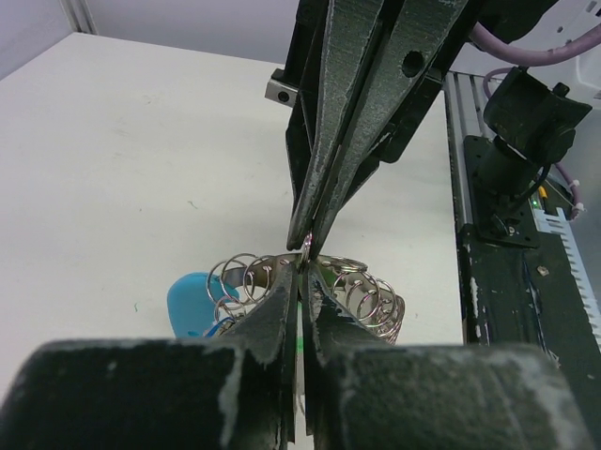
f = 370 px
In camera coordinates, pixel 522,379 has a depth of 0.03 meters.
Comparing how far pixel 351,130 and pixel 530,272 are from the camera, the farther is pixel 530,272.
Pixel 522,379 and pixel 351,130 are 0.11 meters apart.
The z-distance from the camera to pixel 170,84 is 0.59 meters.
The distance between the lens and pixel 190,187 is 0.44 meters.
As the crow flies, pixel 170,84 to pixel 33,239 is 0.33 meters.
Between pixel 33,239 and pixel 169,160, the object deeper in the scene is pixel 169,160.
